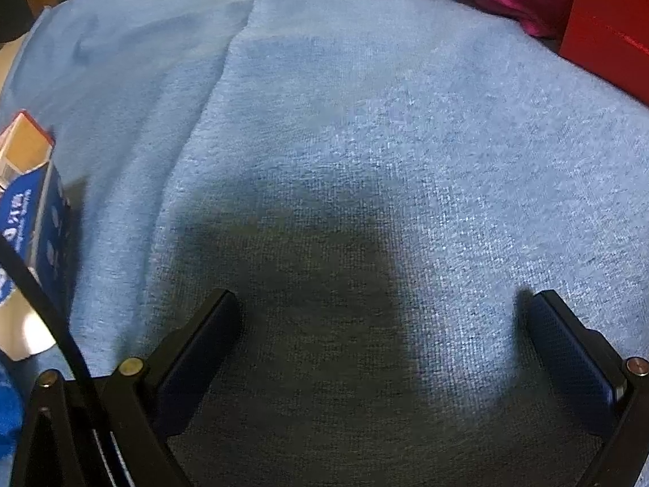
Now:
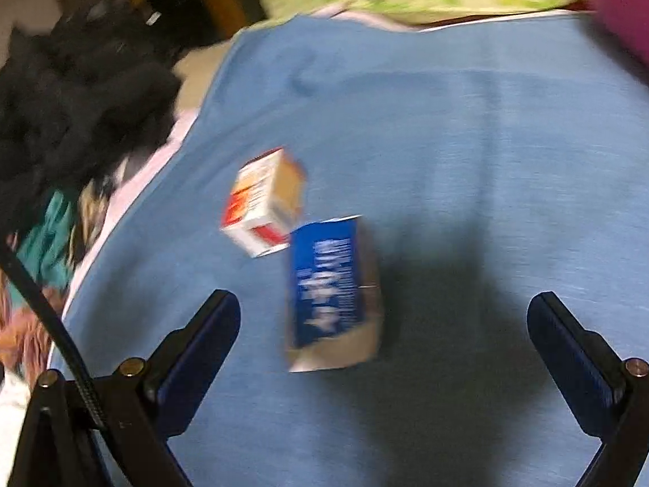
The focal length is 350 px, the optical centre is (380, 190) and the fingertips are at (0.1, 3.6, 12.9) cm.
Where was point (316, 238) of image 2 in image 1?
[14, 191]
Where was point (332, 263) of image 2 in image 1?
[17, 214]
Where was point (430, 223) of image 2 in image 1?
[136, 157]
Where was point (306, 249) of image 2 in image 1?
[5, 206]
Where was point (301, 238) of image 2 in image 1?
[7, 198]
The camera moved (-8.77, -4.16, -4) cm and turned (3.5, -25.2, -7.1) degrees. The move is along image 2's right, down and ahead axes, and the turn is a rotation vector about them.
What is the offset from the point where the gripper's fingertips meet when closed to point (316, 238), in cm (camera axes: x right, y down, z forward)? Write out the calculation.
Match in image 1: (14, 191)
Lens distortion: too large to triangulate
Depth ~ 21.9 cm
Right of the camera = (x - centre x) * depth / focal length = (316 - 380) * 21.9 / 350 = -4.0 cm
Down from the camera = (y - centre y) * depth / focal length = (238 - 190) * 21.9 / 350 = 3.0 cm
From the fingertips = (right, down, depth) - fingertips = (-4.0, 3.0, 21.9) - (0.1, 3.6, 12.9) = (-4.1, -0.6, 9.0) cm
Between the fingers? no
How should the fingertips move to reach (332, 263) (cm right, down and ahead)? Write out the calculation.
Match in image 1: (17, 214)
Lens distortion: too large to triangulate
Depth ~ 20.1 cm
Right of the camera = (x - centre x) * depth / focal length = (332 - 380) * 20.1 / 350 = -2.8 cm
Down from the camera = (y - centre y) * depth / focal length = (263 - 190) * 20.1 / 350 = 4.2 cm
From the fingertips = (right, down, depth) - fingertips = (-2.8, 4.2, 20.1) - (0.1, 3.6, 12.9) = (-2.9, 0.6, 7.2) cm
Between the fingers? no
